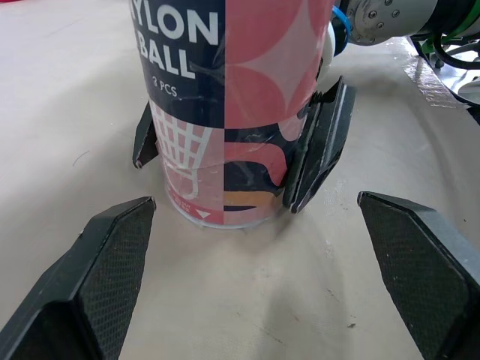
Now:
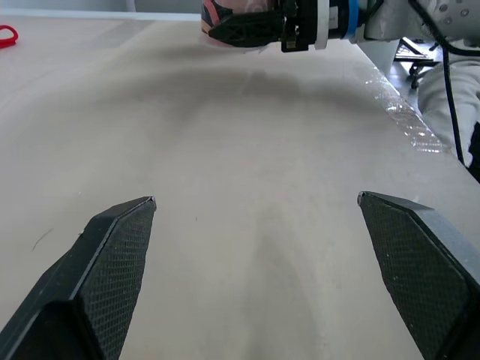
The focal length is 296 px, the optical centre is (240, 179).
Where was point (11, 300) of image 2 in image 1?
[58, 200]
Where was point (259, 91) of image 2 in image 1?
hidden
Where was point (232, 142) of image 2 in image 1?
hidden
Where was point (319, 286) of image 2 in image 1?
[326, 205]
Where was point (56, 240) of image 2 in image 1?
[92, 159]
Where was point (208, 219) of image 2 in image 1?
hidden
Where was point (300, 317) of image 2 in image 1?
[308, 227]
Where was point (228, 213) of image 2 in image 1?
hidden
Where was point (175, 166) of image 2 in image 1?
hidden
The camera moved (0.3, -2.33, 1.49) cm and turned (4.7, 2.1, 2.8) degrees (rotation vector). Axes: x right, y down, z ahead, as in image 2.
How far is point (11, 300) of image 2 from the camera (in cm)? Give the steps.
Same point in image 1: (58, 200)
Lens distortion: small
Without the rotation = (58, 200) rotated by (-4.7, -2.1, -2.8) degrees = (43, 235)
Disparity in y = 235 - 300 = -65 px
Pixels from centre = 235 - 179 = 56 px
Depth = (focal length × move down - pixels from centre × move ahead) / disparity = (296 × (-2.33) - 56 × 1.49) / (-65) = (-689.68 - 83.44) / (-65) = -773.12 / (-65) = 11.9 cm
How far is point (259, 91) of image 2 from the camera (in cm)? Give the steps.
Same point in image 1: hidden, so can't triangulate
Estimated depth ≈ 29.1 cm
